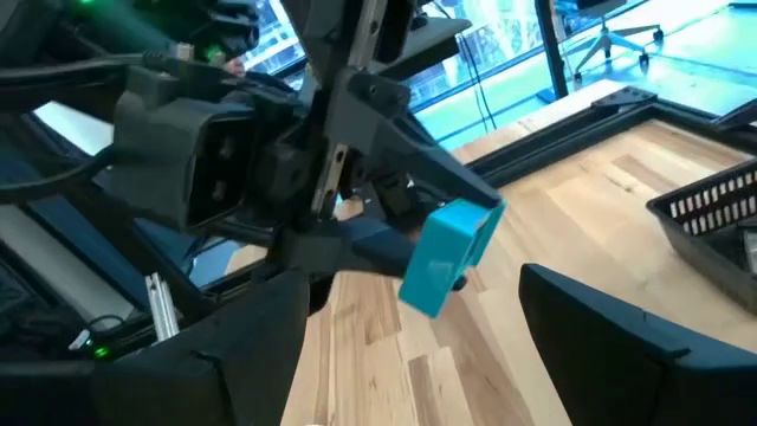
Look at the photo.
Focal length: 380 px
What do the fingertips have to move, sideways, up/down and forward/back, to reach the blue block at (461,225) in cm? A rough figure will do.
right 1cm / up 1cm / forward 2cm

